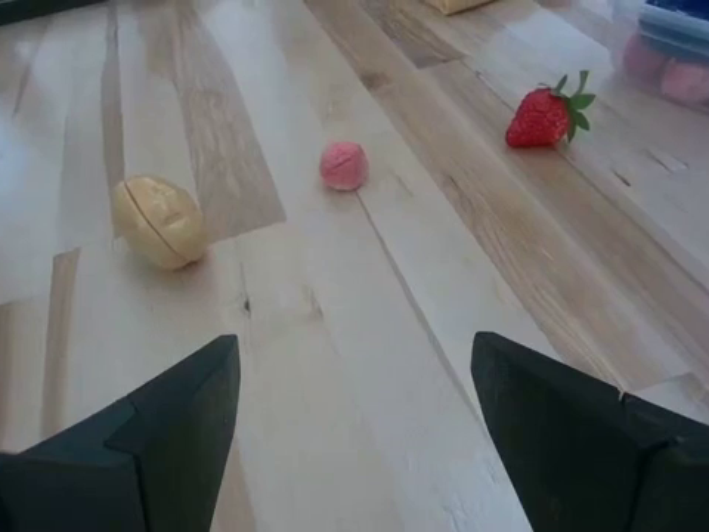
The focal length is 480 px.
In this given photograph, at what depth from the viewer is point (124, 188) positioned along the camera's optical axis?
23.4 cm

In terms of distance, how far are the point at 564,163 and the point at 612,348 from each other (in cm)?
12.2

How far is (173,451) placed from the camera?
0.066m

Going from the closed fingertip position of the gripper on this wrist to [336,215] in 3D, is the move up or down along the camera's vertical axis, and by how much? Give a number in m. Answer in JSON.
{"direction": "up", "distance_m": 0.048}

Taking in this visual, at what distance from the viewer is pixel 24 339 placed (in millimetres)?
225

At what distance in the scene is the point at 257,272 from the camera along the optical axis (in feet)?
0.809

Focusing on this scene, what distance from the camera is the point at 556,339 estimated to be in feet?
0.709

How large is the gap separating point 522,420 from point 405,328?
134 millimetres

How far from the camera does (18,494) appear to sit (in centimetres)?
3.5

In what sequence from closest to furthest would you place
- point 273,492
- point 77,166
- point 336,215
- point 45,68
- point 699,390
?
1. point 273,492
2. point 699,390
3. point 336,215
4. point 77,166
5. point 45,68

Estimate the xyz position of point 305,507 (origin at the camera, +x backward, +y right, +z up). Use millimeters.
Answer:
(-175, -18, -89)

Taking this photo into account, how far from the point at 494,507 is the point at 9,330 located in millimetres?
238

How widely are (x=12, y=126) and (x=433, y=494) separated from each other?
39.4 cm

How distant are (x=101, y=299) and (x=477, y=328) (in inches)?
7.42

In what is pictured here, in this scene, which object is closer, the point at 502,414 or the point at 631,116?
the point at 502,414

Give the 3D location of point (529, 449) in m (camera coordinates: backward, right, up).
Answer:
(-0.086, 0.030, -0.032)

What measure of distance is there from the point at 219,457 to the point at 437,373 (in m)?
0.136

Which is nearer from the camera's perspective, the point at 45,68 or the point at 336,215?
the point at 336,215

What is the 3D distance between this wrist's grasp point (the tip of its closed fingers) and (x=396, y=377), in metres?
0.103

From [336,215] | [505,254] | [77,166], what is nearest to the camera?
[505,254]

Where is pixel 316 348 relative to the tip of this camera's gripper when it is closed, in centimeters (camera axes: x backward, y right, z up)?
(-10.8, -1.8, -1.8)

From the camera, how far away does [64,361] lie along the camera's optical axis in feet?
0.709

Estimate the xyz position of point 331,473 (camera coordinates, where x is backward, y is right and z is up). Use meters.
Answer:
(-0.183, -0.009, -0.079)

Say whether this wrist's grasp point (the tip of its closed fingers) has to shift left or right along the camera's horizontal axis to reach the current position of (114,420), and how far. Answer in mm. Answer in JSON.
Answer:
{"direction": "left", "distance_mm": 34}

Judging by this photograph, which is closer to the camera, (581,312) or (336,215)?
(581,312)

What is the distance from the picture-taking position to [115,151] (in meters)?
0.321

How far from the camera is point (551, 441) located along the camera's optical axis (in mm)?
80
